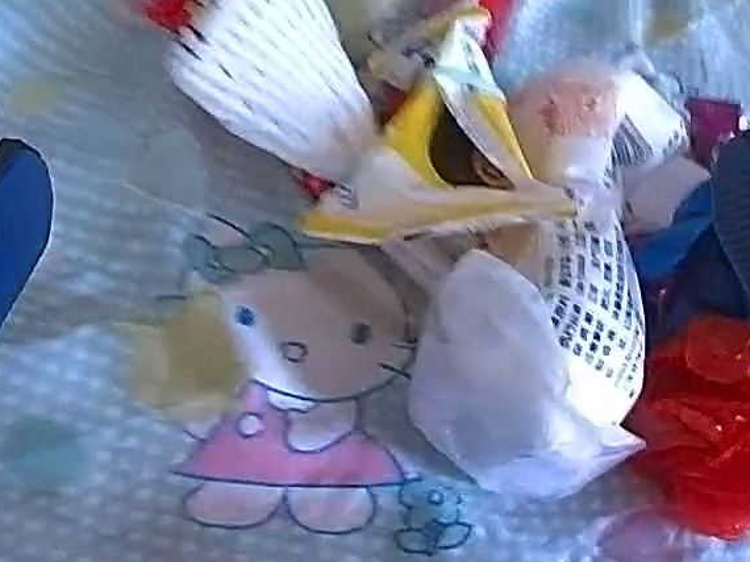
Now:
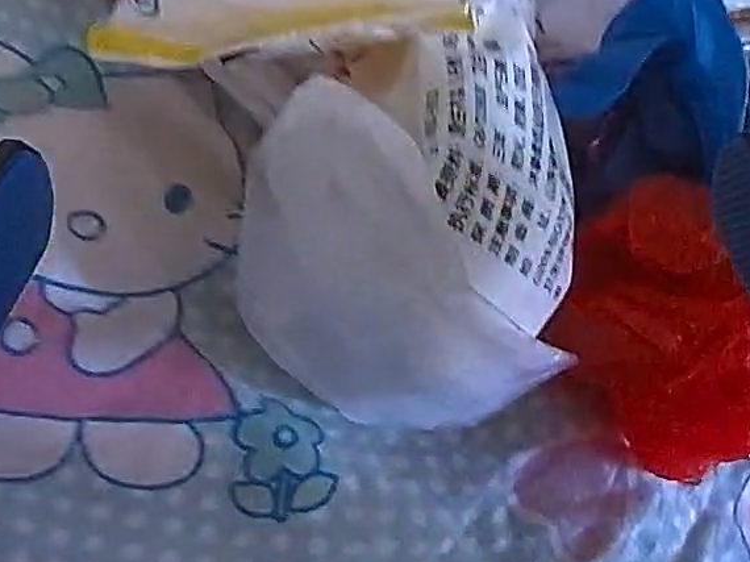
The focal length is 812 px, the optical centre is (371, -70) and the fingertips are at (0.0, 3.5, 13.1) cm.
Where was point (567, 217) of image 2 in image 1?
[640, 343]
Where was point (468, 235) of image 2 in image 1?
[571, 351]
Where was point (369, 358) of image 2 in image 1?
[499, 437]
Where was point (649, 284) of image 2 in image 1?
[700, 392]
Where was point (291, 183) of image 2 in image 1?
[455, 318]
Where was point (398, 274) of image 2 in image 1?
[523, 378]
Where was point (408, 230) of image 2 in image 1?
[531, 348]
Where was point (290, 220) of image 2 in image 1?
[453, 342]
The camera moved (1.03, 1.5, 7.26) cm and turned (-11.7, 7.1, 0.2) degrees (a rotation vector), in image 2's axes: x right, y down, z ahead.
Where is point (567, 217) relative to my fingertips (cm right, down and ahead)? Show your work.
Match in image 1: (640, 343)
Lens distortion: too large to triangulate
Depth by eye ≈ 14.3 cm
Right of the camera ≈ 3.7 cm
Down from the camera ≈ 5.4 cm
Offset = (right, down, depth) - fingertips = (3.7, 5.4, 14.3) - (0.0, 3.5, 13.1) = (3.7, 1.9, 1.2) cm
Would closing now pinch that exact spot? no
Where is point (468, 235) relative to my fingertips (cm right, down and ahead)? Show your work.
Match in image 1: (571, 351)
Lens distortion: too large to triangulate
Depth by eye ≈ 12.5 cm
Right of the camera ≈ 1.6 cm
Down from the camera ≈ 5.0 cm
Offset = (right, down, depth) - fingertips = (1.6, 5.0, 12.5) - (0.0, 3.5, 13.1) = (1.6, 1.5, -0.6) cm
Would closing now pinch that exact spot? maybe
